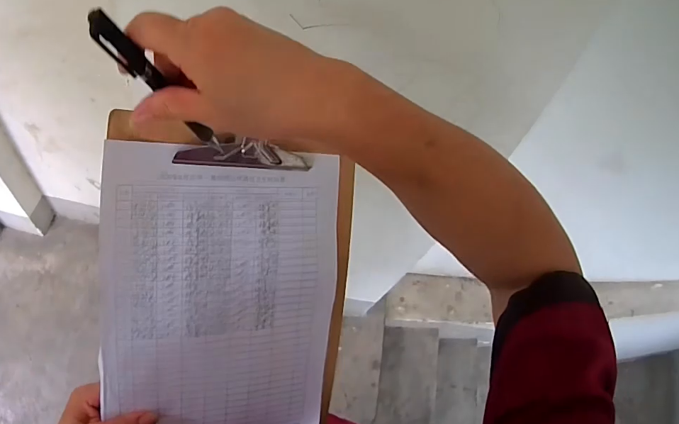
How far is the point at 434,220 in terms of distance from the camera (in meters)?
0.293

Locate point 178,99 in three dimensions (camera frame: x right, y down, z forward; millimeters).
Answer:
(-94, -66, 238)

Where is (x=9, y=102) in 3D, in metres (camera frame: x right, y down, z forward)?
(-0.895, -0.286, 0.917)

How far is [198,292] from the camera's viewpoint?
339mm

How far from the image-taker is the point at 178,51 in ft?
0.704

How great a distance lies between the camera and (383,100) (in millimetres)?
246

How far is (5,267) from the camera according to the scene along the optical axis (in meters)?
1.360

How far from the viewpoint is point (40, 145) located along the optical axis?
108.5 centimetres

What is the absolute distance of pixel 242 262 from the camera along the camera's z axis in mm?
359

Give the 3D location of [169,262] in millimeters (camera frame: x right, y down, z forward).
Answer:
(-131, 42, 324)

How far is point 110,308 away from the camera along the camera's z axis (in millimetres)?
302

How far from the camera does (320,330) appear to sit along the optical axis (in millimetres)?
409
